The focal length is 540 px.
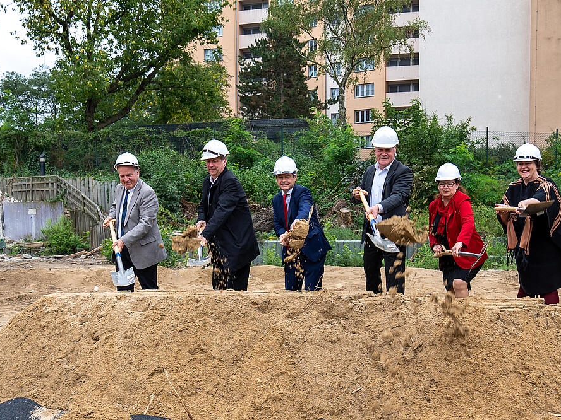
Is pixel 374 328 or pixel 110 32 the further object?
pixel 110 32

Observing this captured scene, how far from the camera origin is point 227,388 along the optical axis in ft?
11.2

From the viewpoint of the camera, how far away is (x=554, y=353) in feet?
11.3

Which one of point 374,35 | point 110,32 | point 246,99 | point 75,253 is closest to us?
point 75,253

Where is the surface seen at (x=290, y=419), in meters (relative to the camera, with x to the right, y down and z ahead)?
(0.06, 1.26, 3.21)

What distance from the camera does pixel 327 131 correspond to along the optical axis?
16.2m

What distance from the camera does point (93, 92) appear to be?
61.4 feet

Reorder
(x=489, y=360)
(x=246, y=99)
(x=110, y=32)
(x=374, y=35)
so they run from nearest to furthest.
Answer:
(x=489, y=360), (x=110, y=32), (x=374, y=35), (x=246, y=99)

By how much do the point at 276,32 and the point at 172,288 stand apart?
28.0m

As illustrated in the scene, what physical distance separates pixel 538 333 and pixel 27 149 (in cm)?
1716

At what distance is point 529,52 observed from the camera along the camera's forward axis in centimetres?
2807

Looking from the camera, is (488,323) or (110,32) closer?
(488,323)

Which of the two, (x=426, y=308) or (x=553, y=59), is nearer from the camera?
(x=426, y=308)

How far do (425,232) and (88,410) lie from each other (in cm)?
298

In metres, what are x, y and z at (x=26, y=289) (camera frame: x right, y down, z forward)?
(-4.11, 1.28, 8.87)

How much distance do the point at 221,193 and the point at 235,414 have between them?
7.28 ft

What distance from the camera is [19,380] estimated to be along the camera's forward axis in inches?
149

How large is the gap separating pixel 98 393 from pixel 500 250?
8463 millimetres

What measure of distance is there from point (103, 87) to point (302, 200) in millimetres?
15012

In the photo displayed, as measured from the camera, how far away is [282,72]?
34653mm

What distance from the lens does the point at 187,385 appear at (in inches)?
136

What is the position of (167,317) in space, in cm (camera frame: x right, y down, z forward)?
(-80, 77, 387)

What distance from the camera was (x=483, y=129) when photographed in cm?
2884
